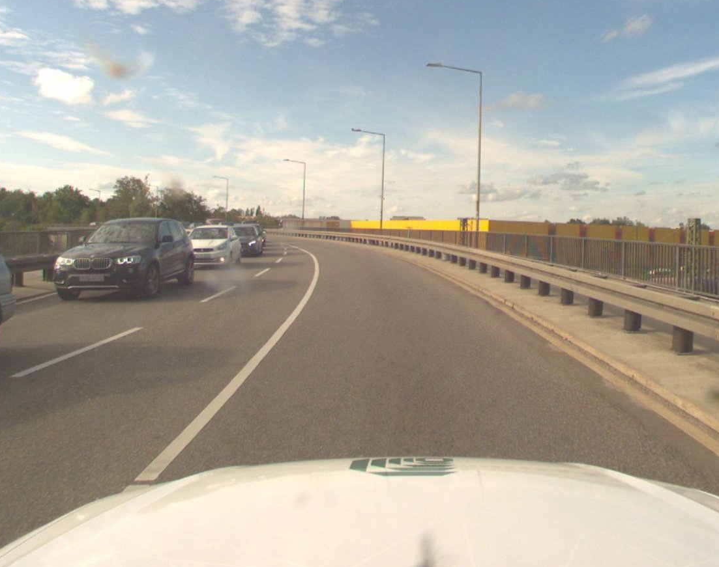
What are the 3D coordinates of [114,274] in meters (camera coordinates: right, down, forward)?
(-4.62, -0.20, 12.38)

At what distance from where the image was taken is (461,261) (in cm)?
1996

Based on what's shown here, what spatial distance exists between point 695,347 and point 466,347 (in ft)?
8.33

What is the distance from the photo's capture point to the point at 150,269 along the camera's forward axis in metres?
13.2

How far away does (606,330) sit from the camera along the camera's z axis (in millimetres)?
8000

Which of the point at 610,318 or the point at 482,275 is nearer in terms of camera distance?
the point at 610,318

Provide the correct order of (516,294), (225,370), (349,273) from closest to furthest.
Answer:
(225,370)
(516,294)
(349,273)

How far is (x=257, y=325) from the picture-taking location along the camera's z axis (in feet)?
31.6

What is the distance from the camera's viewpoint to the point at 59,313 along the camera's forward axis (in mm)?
11843

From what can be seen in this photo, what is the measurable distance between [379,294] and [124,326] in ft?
17.3

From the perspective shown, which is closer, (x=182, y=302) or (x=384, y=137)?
(x=182, y=302)

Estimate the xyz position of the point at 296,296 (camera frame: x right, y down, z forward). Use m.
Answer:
(-1.24, 0.23, 13.15)

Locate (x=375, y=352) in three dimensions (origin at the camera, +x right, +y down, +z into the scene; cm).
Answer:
(21, 78, 752)

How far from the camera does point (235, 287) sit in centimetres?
1529

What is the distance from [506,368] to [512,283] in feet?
26.2

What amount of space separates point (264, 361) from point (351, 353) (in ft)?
3.33

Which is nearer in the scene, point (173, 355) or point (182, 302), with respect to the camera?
point (173, 355)

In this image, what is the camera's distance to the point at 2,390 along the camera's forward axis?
6.18m

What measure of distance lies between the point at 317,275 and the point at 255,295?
191 inches

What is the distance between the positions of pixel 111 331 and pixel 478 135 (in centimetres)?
2284

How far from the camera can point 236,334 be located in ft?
29.3

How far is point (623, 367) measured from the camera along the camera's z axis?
630 centimetres

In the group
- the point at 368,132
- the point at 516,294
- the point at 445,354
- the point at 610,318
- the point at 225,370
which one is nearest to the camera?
the point at 225,370
